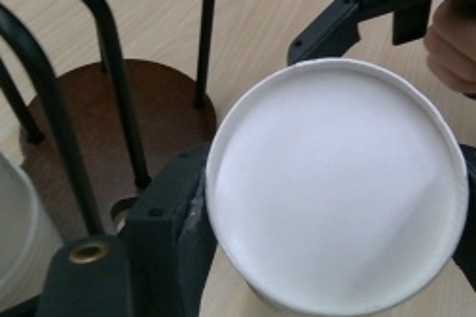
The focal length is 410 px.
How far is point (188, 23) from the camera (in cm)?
32.5
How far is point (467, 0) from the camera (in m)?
0.193
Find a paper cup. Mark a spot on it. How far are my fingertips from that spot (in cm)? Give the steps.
Where the fingertips would meet: at (325, 173), depth ~ 11.4 cm
Paper cup: at (338, 186), depth ~ 8.2 cm
Forward = object depth - fingertip depth = 8.2 - 11.4 = -3.2 cm
Right of the fingertips ~ 0.0 cm
Down from the fingertips ~ 0.1 cm
Straight-line distance = sqrt(forward**2 + right**2 + down**2) = sqrt((-3.2)**2 + 0.0**2 + 0.1**2) = 3.2 cm
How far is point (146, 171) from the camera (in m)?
0.209
